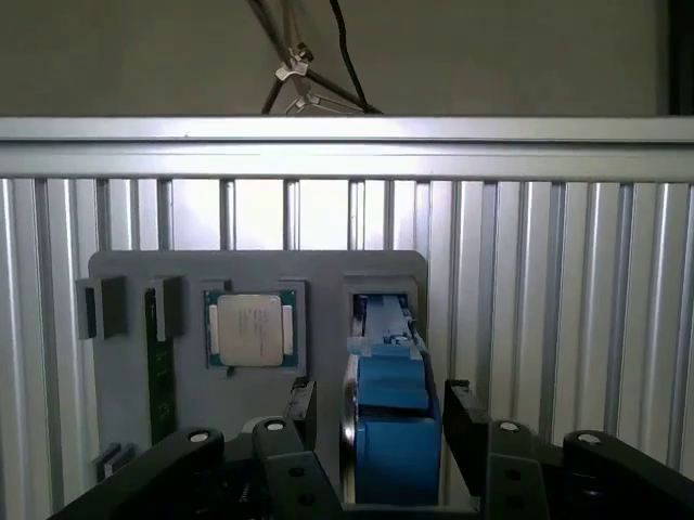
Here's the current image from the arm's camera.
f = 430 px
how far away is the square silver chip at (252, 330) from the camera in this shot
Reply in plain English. The depth is 24.4 centimeters.
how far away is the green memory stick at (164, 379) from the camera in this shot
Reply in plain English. The depth is 25.1 centimeters.
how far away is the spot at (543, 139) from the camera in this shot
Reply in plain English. The depth is 24.9 centimeters.
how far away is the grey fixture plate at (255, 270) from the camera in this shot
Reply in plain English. The depth is 25.4 centimeters.
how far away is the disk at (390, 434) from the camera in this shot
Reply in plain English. The depth is 10.2 centimeters.
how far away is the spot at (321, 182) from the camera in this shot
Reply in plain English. The depth is 25.7 centimeters.
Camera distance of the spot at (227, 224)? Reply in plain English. Estimated at 26.2 centimeters.
